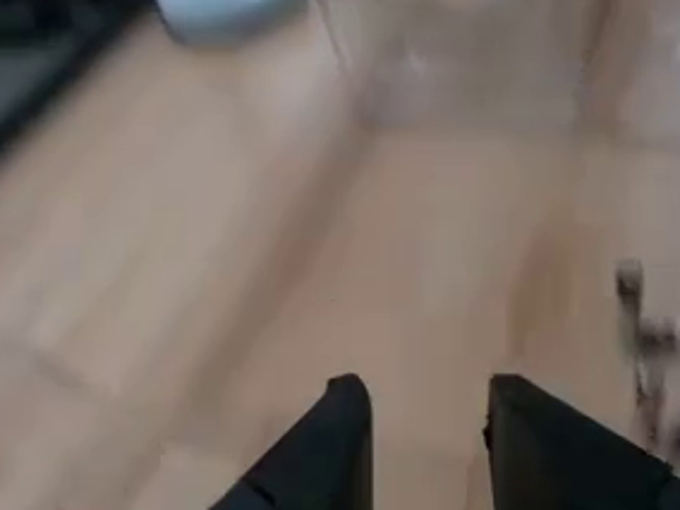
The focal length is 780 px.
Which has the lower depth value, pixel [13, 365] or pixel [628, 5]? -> pixel [13, 365]
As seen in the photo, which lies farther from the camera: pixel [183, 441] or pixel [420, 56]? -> pixel [420, 56]
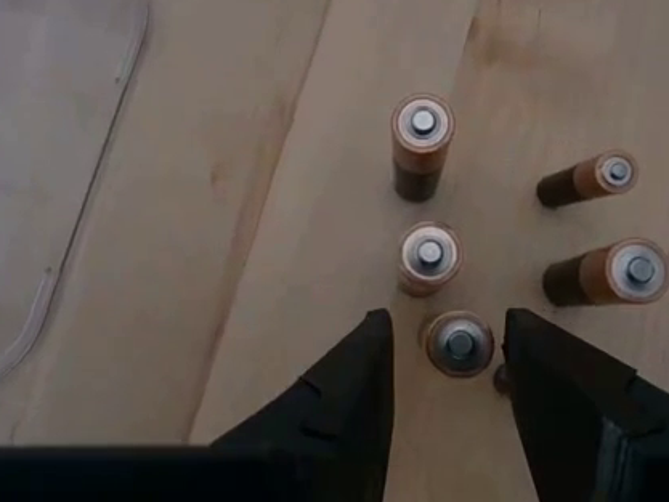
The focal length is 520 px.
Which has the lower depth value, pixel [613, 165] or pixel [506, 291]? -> pixel [613, 165]
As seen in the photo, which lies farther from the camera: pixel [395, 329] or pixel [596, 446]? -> pixel [395, 329]
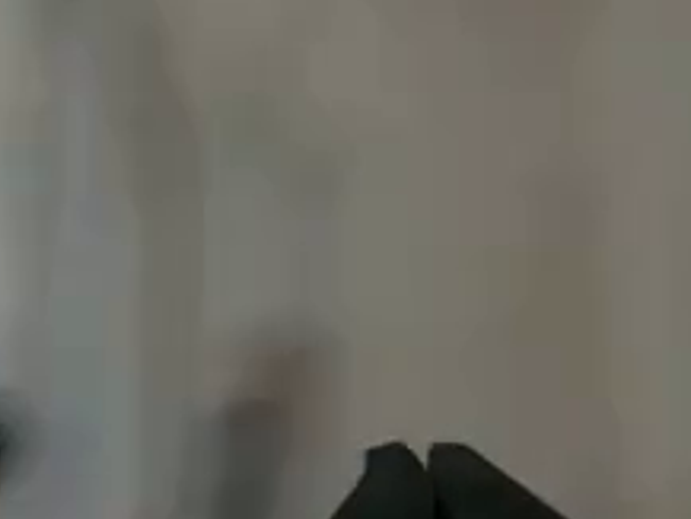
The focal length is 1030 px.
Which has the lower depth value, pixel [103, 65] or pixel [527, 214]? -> pixel [527, 214]
